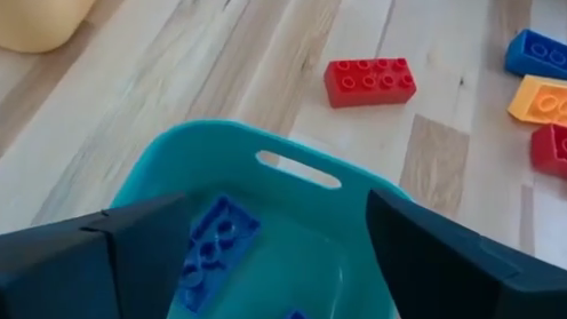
Sorting the yellow block seen at (564, 103) and the blue block seen at (225, 230) by pixel x in ascending order, which comes first, the blue block seen at (225, 230) or the yellow block seen at (564, 103)?
The blue block
Suppose the blue block seen at (225, 230) and the yellow block seen at (564, 103) swapped positions. From the camera's view, which side of the blue block seen at (225, 230) would the yellow block seen at (564, 103) sit on, right or left?
Left
Viewing this photo on a small screen that starts at the top and scrolls down, which of the blue block seen at (225, 230) or the small red block seen at (362, 81) comes into view last?
The blue block
With image rows numbered from the top starting at zero, is the row number of the blue block seen at (225, 230) smaller than that of the yellow block seen at (564, 103)?
No
